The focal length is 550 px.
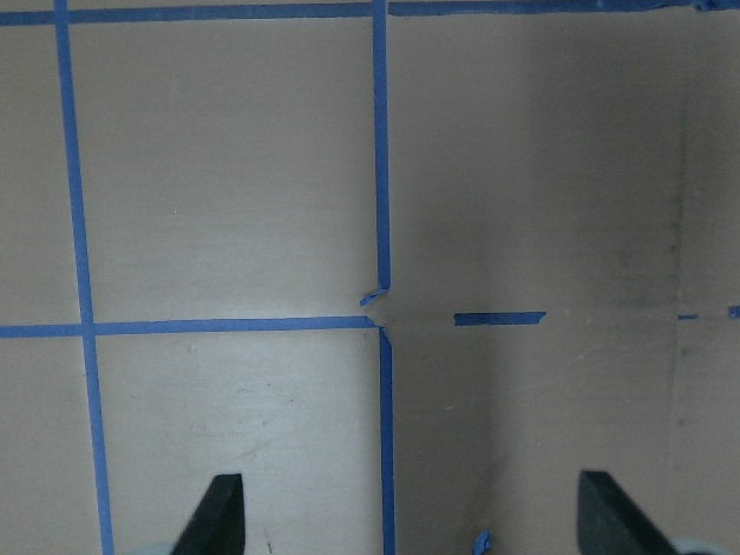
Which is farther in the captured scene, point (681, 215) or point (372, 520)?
point (372, 520)

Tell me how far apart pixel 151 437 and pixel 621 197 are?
43.1cm

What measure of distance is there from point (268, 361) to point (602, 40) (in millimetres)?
364

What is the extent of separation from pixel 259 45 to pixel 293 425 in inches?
11.97

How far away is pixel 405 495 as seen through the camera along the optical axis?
1.523 feet

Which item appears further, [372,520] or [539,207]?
[372,520]

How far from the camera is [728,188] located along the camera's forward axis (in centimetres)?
43.2

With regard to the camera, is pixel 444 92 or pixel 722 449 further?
pixel 722 449

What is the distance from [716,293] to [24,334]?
566mm

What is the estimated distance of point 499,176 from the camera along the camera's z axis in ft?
1.414

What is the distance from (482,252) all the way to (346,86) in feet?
0.550

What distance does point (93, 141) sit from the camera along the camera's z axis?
16.80 inches

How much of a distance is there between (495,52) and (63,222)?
14.32 inches

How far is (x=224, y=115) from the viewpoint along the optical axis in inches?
16.70

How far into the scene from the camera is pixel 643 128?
0.426 meters

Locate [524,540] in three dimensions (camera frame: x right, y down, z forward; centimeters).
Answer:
(13.4, 22.7, 46.9)

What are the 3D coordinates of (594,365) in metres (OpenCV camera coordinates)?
(0.185, 0.073, 0.450)

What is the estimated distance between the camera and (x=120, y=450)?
0.459 meters

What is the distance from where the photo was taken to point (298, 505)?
465 millimetres

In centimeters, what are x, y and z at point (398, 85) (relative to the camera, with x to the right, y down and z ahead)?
(2.2, -14.8, 42.2)

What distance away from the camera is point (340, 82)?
42.1 centimetres
